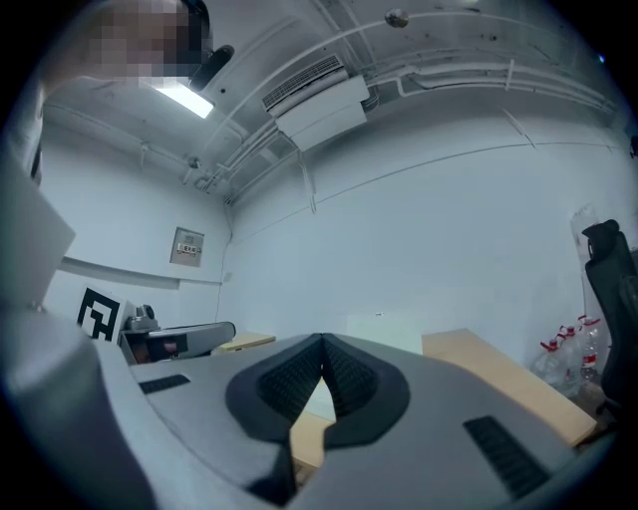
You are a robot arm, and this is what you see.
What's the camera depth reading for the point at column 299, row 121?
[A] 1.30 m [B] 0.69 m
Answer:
[A]
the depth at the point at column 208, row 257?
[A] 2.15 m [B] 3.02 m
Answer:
[A]
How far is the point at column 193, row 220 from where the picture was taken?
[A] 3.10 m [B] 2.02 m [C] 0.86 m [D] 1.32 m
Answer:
[B]
